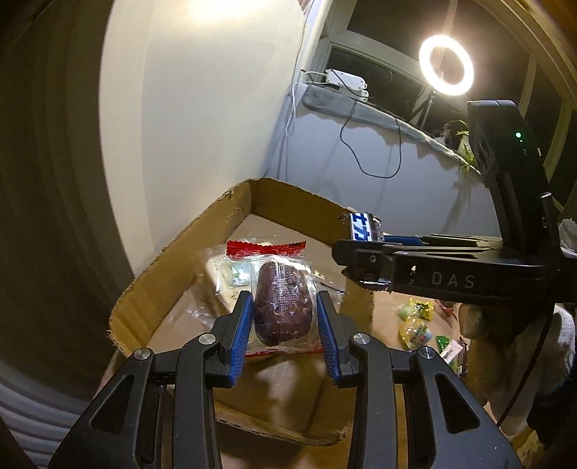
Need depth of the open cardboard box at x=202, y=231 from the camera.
20.7 cm
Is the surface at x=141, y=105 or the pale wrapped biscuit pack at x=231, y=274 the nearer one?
the surface at x=141, y=105
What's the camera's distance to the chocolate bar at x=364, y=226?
17.2 cm
